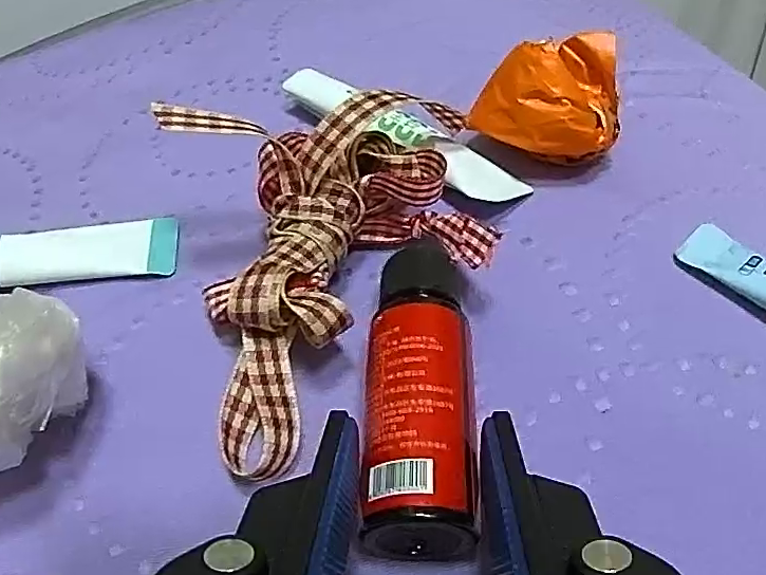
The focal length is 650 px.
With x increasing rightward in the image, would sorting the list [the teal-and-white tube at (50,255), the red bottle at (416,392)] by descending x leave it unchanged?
no
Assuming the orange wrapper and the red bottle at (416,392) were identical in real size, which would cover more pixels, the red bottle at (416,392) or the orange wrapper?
the red bottle
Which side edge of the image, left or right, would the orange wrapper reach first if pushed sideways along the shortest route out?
right
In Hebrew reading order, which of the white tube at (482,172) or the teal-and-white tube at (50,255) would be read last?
the teal-and-white tube
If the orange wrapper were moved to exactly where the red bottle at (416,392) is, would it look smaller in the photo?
no
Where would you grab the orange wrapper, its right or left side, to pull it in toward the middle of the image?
left
